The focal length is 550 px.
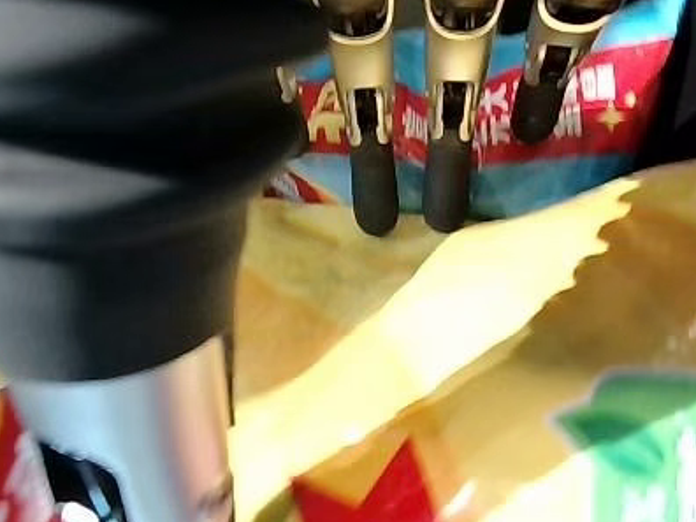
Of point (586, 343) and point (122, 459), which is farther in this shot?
point (586, 343)

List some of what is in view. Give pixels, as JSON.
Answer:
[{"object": "yellow bag", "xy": [570, 412]}, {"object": "blue-and-red snack bag", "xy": [598, 130]}]

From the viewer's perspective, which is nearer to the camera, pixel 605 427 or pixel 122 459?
pixel 122 459

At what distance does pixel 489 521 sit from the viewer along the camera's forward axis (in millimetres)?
99

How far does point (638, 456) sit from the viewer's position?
9.7 cm

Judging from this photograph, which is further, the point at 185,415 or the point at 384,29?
the point at 384,29

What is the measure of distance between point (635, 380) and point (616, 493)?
0.021 m

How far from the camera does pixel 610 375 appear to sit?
0.346ft

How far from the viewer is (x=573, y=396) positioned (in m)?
0.105

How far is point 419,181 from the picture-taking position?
15.4 centimetres

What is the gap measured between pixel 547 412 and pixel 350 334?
0.153ft

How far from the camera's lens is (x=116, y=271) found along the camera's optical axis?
58mm

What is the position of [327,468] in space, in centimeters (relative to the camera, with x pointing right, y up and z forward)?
(-0.4, -4.2, 11.2)

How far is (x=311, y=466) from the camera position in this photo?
11.3 cm

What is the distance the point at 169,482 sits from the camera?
0.245 ft

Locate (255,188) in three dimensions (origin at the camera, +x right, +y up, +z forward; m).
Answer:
(-0.010, 0.008, 0.061)

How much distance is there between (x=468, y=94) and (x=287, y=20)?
7.8 cm
